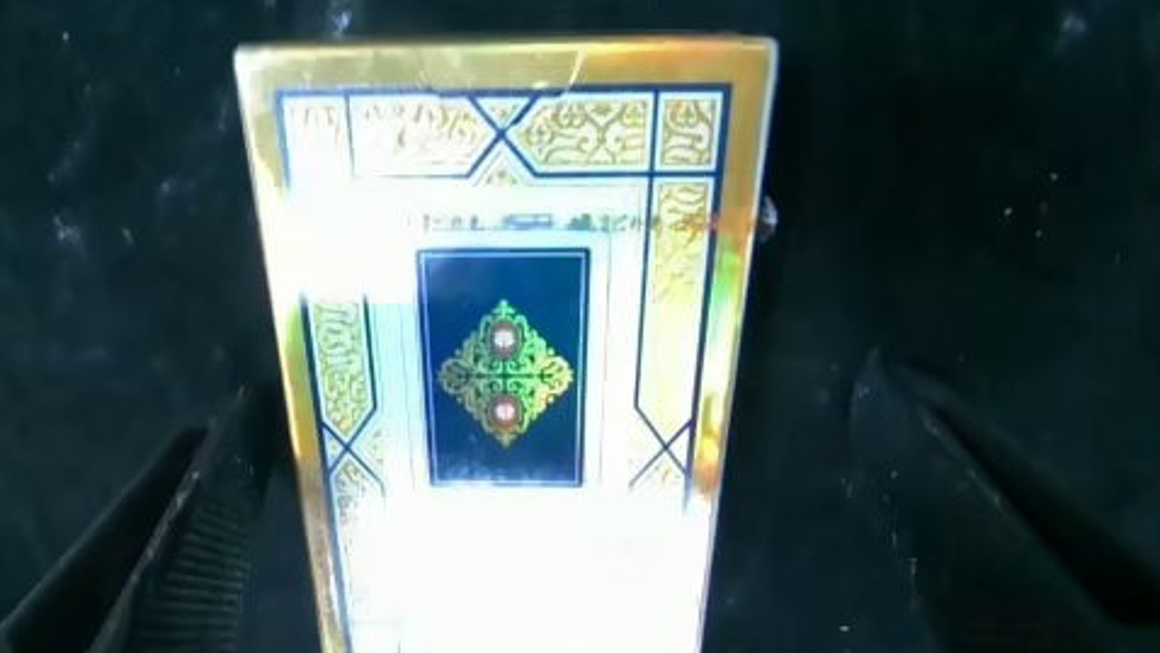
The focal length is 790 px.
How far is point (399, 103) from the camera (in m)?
0.089
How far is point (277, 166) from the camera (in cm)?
9.3
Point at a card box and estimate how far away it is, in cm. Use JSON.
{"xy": [510, 392], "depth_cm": 10.5}
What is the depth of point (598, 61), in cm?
8.7
